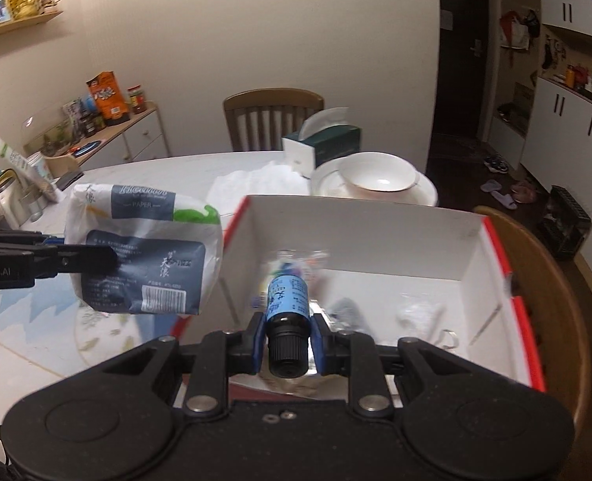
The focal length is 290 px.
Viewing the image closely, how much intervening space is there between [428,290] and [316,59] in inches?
42.69

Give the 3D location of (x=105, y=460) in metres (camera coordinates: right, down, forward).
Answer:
(-0.033, 0.038, 0.032)

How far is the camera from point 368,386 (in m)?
0.062

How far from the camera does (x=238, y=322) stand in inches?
12.54

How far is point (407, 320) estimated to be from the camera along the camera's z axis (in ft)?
0.963

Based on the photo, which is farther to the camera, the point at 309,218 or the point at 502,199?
the point at 502,199

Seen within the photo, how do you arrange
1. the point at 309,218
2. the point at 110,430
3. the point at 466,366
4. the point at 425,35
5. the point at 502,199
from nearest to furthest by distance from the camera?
the point at 110,430
the point at 466,366
the point at 309,218
the point at 425,35
the point at 502,199

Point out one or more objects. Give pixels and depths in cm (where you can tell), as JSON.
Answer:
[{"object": "dark crate", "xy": [567, 226]}, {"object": "wooden chair", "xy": [273, 117], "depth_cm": 122.5}]

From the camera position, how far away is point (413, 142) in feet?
4.075

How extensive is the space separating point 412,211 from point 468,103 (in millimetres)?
2940

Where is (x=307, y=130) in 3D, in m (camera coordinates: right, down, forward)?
(0.022, -0.206, 0.522)

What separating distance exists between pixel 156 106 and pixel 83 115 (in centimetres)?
37.4

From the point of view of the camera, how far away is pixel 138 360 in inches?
2.84

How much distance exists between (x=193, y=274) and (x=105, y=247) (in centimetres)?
6.1

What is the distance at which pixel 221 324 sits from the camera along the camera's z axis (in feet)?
0.894

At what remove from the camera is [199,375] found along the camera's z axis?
0.214 feet

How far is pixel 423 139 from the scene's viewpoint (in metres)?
1.225

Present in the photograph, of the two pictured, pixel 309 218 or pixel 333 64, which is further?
pixel 333 64
